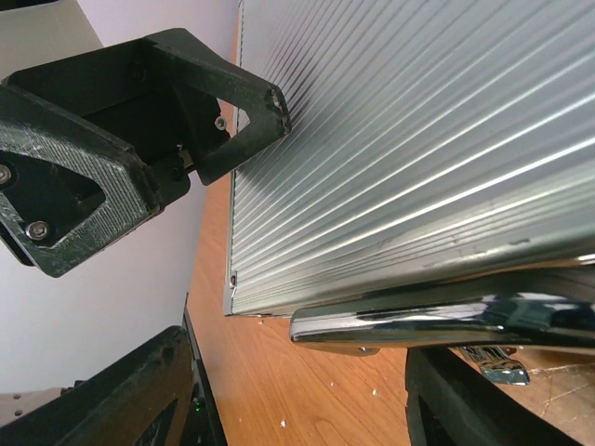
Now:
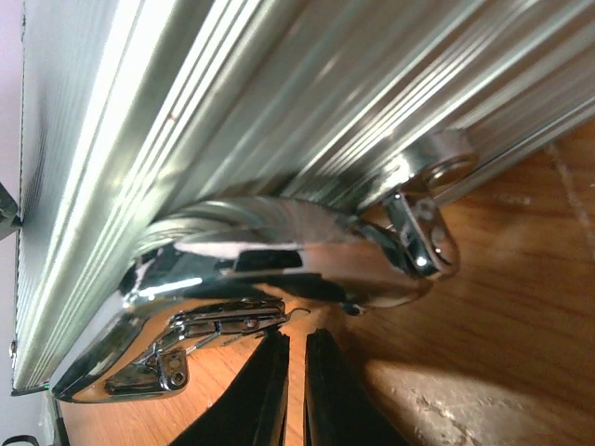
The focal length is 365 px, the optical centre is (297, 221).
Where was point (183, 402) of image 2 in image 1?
hidden
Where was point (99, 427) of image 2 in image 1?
[242, 365]
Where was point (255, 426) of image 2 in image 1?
on the gripper
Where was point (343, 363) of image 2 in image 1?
on the gripper
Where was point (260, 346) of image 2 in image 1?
on the gripper
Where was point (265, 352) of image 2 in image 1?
on the gripper
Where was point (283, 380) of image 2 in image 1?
on the gripper
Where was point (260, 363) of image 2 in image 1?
on the gripper
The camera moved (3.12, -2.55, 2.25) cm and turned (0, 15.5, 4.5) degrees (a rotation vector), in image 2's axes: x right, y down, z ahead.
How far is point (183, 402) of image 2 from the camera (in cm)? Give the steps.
Same point in image 1: hidden, so can't triangulate
Depth: about 16.6 cm
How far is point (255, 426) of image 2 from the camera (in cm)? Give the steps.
Same point in image 1: it moves with the camera, so can't triangulate
Depth: about 5.2 cm
